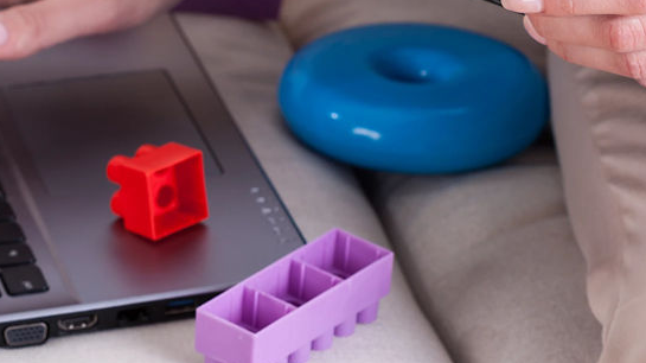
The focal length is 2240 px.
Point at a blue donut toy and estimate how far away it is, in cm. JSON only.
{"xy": [414, 97], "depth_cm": 137.5}
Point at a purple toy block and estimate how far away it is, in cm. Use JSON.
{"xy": [292, 309], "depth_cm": 118.1}
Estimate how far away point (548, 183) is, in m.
1.38
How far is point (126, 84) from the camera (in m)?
1.43
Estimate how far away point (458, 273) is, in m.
1.31
